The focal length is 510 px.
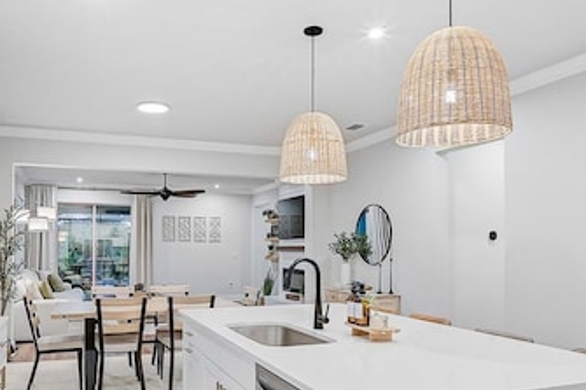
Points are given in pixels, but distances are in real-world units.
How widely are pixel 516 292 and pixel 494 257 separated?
15.9 inches

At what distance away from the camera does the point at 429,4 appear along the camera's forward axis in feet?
10.3

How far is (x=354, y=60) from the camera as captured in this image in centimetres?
400

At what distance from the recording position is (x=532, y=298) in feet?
13.8

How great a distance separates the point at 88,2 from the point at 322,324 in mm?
2257

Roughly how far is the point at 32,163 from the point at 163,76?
2681 millimetres

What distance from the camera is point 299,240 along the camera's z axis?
30.5 ft

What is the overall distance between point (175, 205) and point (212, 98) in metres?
6.49

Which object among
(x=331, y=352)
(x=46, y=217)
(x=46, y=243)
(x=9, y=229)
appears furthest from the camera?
(x=46, y=243)

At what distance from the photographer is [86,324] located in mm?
4311

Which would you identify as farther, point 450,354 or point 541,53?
point 541,53

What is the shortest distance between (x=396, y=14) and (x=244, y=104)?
7.04 feet

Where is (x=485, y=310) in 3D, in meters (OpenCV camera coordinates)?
(1.72, 1.06, 4.72)

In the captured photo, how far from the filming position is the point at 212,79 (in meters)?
4.35

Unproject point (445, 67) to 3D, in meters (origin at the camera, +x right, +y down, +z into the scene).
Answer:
(0.53, -0.45, 1.94)

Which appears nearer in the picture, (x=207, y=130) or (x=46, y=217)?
(x=207, y=130)

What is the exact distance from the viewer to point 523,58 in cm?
409

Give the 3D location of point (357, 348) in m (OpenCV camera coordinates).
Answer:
(0.27, 0.67, 2.19)

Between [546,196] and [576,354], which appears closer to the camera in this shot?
[576,354]

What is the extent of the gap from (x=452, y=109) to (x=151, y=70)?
2844mm

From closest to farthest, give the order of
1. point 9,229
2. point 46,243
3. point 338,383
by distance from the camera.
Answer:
1. point 338,383
2. point 9,229
3. point 46,243

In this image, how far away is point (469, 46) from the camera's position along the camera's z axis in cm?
195

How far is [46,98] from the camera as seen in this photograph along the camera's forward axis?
478 cm
